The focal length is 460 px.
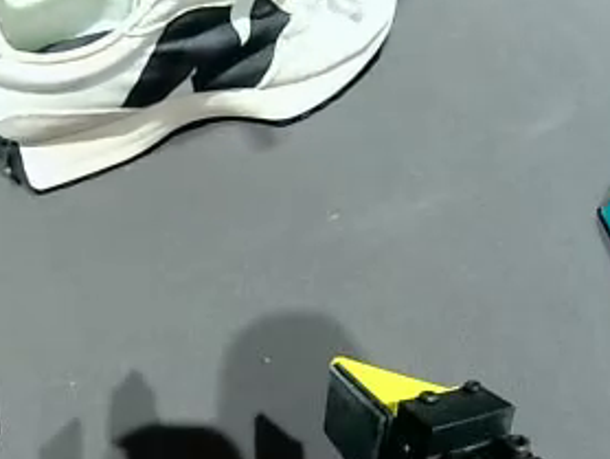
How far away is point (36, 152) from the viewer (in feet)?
0.74

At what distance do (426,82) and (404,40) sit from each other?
0.137 feet

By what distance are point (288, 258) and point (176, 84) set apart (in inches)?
4.31

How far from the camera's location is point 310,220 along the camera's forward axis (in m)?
0.26

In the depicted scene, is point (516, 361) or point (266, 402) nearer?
point (266, 402)

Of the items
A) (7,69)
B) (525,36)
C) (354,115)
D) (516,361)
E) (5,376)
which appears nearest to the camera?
(7,69)

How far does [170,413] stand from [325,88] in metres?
0.21

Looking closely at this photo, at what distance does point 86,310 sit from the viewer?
219 mm

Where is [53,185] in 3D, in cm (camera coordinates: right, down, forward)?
(-14.4, -2.5, 23.9)

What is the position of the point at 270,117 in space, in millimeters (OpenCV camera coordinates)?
(-19, -67, 275)

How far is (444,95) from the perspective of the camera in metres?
0.32

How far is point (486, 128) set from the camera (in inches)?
12.21

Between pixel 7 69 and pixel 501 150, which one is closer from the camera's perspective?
pixel 7 69

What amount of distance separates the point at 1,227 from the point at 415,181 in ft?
0.82

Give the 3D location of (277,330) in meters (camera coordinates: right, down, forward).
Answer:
(-0.012, 0.051, 0.233)

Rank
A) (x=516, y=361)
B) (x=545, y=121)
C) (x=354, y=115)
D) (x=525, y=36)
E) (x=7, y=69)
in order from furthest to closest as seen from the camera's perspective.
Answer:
(x=525, y=36) > (x=545, y=121) > (x=354, y=115) > (x=516, y=361) > (x=7, y=69)

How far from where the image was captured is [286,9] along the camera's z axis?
0.24m

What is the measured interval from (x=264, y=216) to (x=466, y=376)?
0.15m

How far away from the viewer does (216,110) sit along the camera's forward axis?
268mm

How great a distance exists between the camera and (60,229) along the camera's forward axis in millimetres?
234

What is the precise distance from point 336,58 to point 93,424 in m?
0.25

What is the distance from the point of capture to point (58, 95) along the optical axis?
19.3 cm
